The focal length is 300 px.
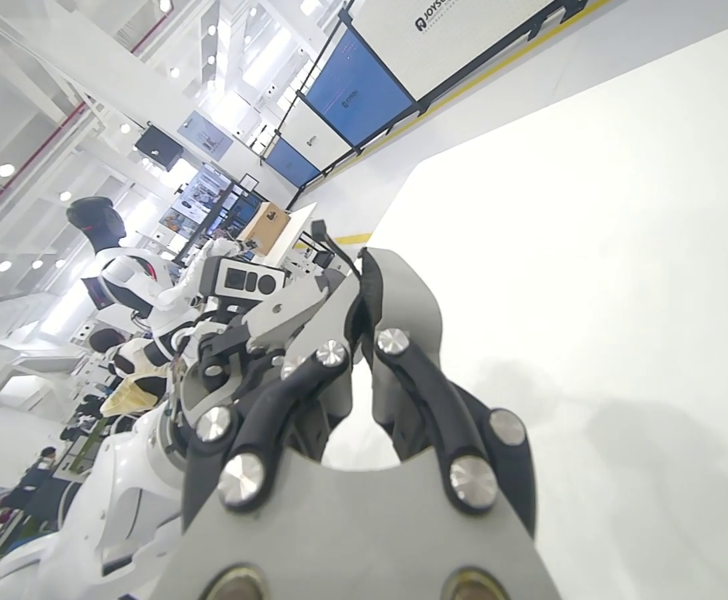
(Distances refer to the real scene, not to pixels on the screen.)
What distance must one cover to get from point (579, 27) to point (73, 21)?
4398 mm

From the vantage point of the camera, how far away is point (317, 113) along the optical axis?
3591 millimetres

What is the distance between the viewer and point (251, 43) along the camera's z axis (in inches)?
171.89

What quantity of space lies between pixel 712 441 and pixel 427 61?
317.3cm

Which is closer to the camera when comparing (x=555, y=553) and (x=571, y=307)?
(x=555, y=553)

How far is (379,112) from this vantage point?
314.4cm

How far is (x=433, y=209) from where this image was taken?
0.522 metres

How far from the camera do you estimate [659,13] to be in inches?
45.02

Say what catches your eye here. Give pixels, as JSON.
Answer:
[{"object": "thin black zip tie", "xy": [337, 247]}]

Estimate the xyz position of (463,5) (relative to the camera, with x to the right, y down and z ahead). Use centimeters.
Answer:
(73.0, -216.6, 192.2)

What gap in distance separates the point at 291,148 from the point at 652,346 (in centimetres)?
506.4

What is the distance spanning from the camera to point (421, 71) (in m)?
2.502

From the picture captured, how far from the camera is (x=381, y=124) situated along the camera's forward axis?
129.60 inches

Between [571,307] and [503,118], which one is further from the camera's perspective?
[503,118]

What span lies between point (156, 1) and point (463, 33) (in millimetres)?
3919

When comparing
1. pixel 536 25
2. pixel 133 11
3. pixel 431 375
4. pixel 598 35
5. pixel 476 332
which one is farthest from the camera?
pixel 133 11

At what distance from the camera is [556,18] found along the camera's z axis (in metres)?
1.808

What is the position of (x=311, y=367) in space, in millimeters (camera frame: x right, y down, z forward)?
(-15, 18, 88)
